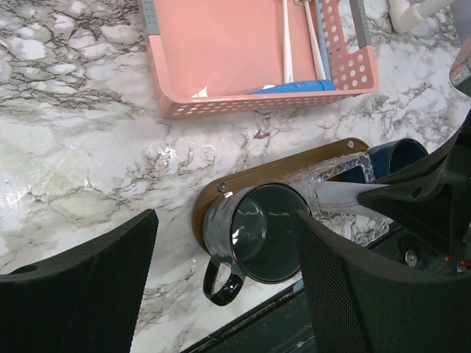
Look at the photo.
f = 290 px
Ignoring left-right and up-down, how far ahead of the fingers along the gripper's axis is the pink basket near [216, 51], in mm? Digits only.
289

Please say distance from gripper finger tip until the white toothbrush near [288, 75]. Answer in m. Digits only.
0.320

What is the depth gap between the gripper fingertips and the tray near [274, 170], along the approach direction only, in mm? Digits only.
164

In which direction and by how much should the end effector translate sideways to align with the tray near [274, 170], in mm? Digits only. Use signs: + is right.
53

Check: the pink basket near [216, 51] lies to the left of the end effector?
Yes.

